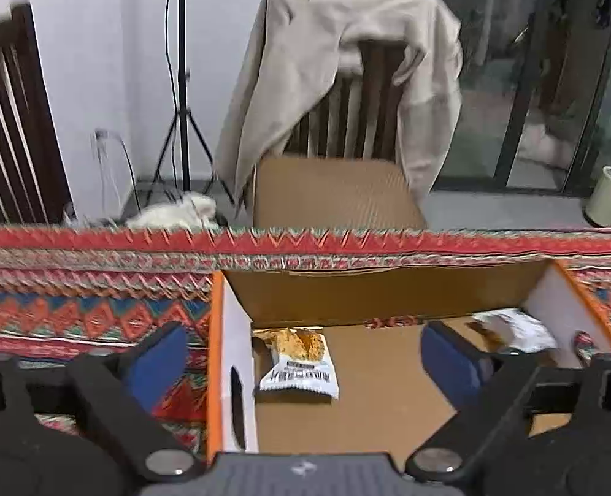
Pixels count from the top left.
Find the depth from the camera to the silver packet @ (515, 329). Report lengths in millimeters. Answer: Approximately 375 millimetres.
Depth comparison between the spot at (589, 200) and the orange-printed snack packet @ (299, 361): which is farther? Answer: The spot at (589, 200).
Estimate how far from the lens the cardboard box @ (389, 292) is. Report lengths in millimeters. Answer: Approximately 392 millimetres.
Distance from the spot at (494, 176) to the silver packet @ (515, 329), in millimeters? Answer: Approximately 1926 millimetres.
